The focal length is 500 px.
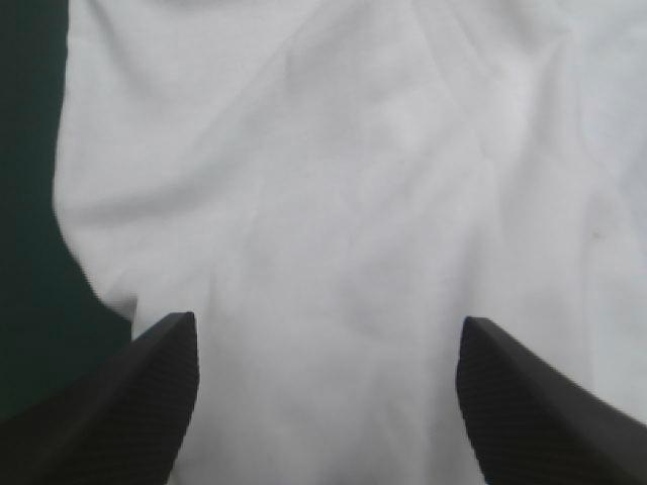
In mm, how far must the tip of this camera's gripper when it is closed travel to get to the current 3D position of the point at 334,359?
56

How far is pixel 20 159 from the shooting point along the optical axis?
19.3 cm

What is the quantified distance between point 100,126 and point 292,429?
0.435 feet

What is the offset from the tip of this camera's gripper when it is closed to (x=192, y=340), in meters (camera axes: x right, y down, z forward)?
(-0.032, -0.004, -0.005)

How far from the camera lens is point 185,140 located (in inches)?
7.57

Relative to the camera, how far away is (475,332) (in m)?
0.109

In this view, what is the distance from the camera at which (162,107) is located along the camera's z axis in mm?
197

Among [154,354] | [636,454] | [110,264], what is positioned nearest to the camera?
[636,454]

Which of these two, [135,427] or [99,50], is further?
[99,50]

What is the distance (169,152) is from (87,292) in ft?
0.196

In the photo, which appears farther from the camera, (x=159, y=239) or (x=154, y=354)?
(x=159, y=239)

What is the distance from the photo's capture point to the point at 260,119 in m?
0.194

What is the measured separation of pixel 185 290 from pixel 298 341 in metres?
0.045

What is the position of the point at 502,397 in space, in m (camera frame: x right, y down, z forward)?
(0.034, 0.034, 0.096)

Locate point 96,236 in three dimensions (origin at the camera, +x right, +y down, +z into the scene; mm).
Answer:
(-83, 7, 185)

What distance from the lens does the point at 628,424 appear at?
0.250 ft

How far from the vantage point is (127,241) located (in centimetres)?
18.5

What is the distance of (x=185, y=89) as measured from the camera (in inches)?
7.80

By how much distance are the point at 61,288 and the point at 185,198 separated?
56 mm

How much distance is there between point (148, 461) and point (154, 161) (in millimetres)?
122

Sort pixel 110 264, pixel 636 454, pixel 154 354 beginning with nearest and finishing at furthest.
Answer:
pixel 636 454
pixel 154 354
pixel 110 264

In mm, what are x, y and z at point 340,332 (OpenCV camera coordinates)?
(6, 41, 178)

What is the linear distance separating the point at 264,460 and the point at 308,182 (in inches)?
3.88

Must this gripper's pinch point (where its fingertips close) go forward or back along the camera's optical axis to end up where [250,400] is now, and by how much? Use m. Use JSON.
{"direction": "forward", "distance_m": 0.052}

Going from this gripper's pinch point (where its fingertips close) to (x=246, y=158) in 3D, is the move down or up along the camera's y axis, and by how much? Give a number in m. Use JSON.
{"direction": "up", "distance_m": 0.056}

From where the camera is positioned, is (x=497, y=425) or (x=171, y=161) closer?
(x=497, y=425)

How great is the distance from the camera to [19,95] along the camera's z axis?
0.197 metres
